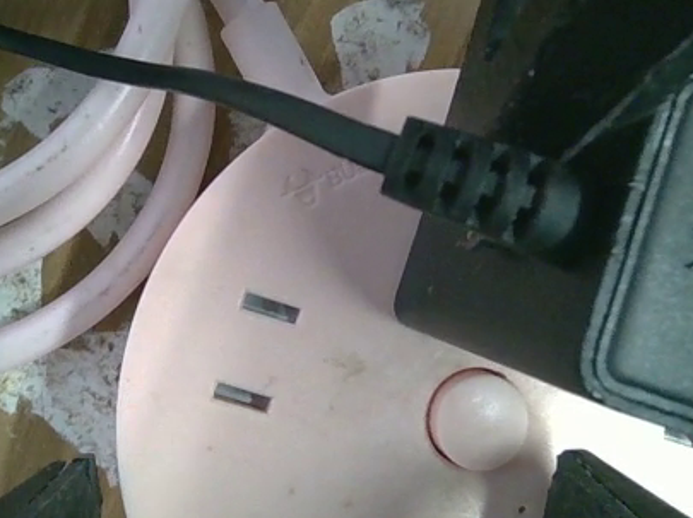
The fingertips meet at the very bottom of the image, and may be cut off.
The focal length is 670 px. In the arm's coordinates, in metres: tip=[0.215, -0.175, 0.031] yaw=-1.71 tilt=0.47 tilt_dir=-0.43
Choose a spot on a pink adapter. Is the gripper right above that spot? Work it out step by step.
Pink adapter: at (336, 474)
Going straight down, the gripper lands at: (317, 500)
Gap right in the image ~ 0.002 m
Gap up in the image ~ 0.004 m
Image right, in the arm's axes = (cos(yaw), sin(yaw)) = (cos(-1.71), sin(-1.71)) = (-0.139, -0.990)
Image up, in the arm's axes = (-sin(yaw), cos(yaw)) = (0.990, -0.139)
Move = gap right * image right + gap up * image up = 0.002 * (-0.139, -0.990) + 0.004 * (0.990, -0.139) = (0.004, -0.003) m
New position = tip + move = (0.215, -0.175) + (0.004, -0.003) = (0.219, -0.178) m
Distance to move = sqrt(0.004**2 + (-0.003)**2) = 0.005 m
Lined up (within 0.02 m)? 0.005 < 0.02, so yes
